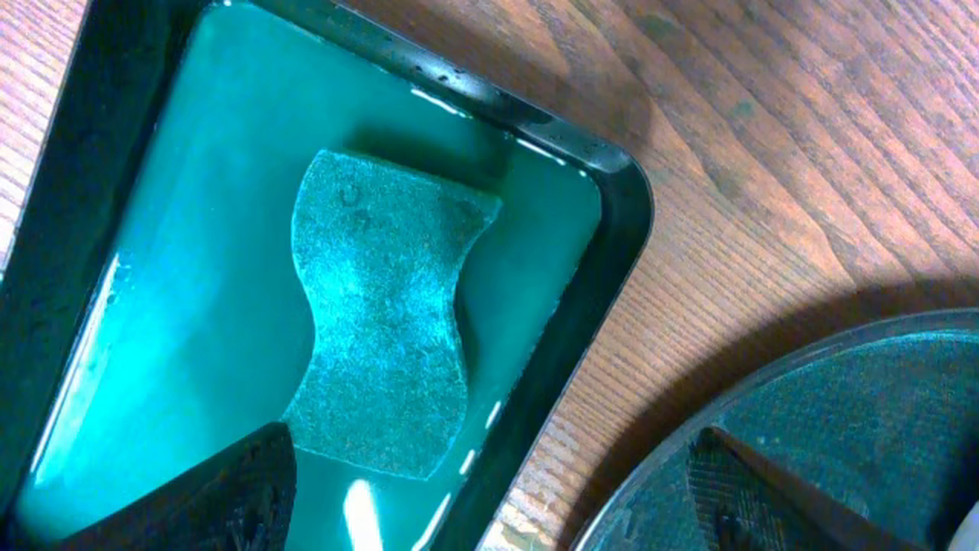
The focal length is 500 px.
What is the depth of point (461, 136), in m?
0.195
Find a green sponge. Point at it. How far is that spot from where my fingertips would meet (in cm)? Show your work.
Where the fingertips would meet: at (487, 452), depth ≈ 9.5 cm
Green sponge: at (383, 337), depth ≈ 18.3 cm
Forward = object depth - fingertip depth = 18.3 - 9.5 = 8.8 cm
Right of the fingertips ≈ -3.9 cm
Down from the fingertips ≈ -1.1 cm
Straight-line distance = √(forward² + right² + down²) = √(8.8² + (-3.9)² + (-1.1)²) = 9.7 cm
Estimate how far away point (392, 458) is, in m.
0.191
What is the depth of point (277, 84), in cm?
18.8
